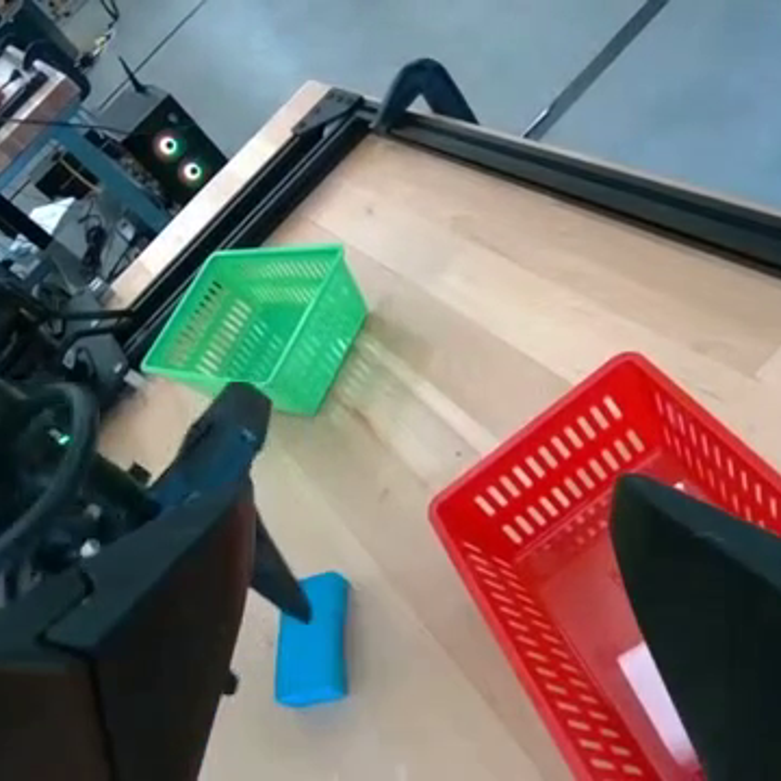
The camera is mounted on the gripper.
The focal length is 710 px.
Sorting the image centre and the small white charger block seen at (630, 662) by x ascending, which comes first, the centre or the object? Answer: the centre
To blur out the part of the red basket seen at (519, 519) for privacy, which half of the image should I blur, left or right? Answer: right
